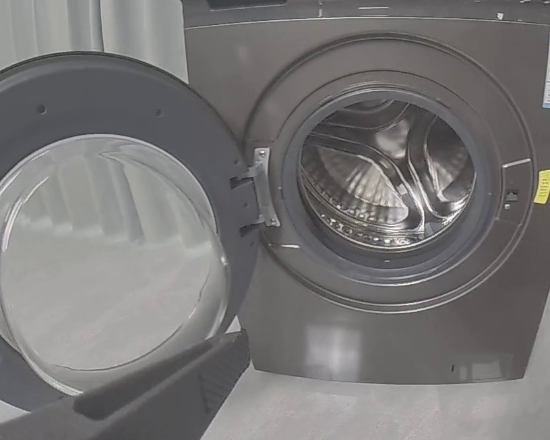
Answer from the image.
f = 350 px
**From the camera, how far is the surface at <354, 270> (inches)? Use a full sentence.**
The camera is separated from the surface at <354, 270> by 23.2 inches.

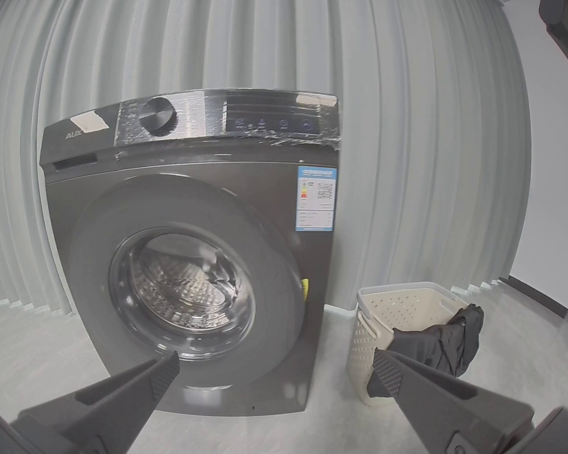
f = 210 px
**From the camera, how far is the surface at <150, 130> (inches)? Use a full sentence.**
The camera is separated from the surface at <150, 130> by 11.0 inches.

